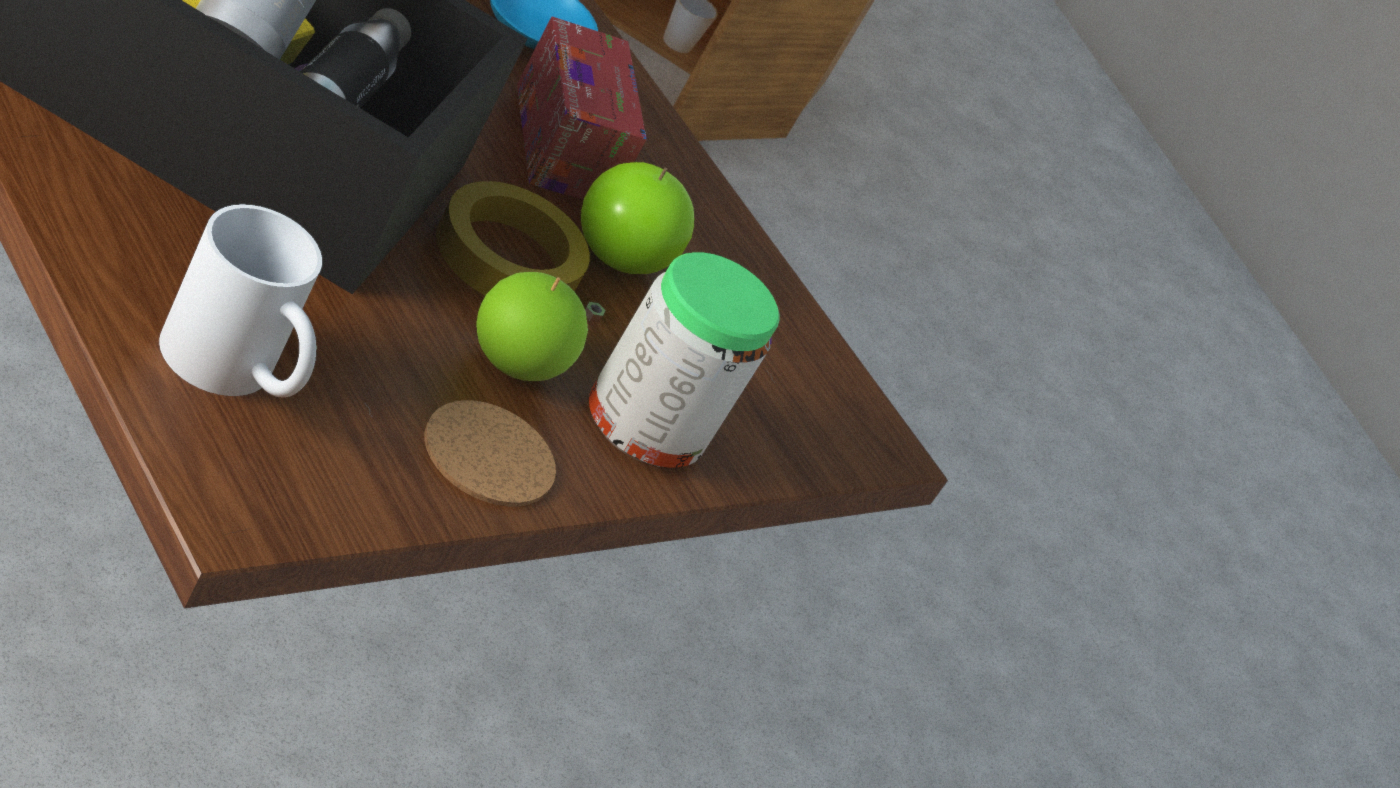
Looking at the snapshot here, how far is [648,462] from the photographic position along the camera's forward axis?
61.59 inches

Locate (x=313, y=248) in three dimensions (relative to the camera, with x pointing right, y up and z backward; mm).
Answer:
(-233, 88, -1428)

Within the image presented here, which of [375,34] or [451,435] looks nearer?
[451,435]

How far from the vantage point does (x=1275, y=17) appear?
4089 mm

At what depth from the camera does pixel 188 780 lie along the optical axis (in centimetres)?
230.3

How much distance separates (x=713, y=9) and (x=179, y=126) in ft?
7.46

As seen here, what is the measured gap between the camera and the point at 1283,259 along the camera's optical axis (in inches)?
159.28

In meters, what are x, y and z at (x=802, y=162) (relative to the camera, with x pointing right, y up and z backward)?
(0.160, 0.361, -3.689)

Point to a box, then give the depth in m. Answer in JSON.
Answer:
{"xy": [578, 108], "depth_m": 1.720}

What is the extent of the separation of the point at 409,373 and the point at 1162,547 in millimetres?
2033

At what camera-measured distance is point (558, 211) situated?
1.70m

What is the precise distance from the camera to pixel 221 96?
1.51 meters

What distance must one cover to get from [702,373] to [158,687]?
105.7cm

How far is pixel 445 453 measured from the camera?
1484mm

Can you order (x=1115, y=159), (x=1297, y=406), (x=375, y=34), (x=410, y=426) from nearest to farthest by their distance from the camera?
1. (x=410, y=426)
2. (x=375, y=34)
3. (x=1297, y=406)
4. (x=1115, y=159)

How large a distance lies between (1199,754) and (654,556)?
77.7cm

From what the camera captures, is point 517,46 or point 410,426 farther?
point 517,46

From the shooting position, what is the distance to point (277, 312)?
1.40 m

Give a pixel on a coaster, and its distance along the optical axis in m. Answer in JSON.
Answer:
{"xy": [490, 453], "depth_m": 1.503}
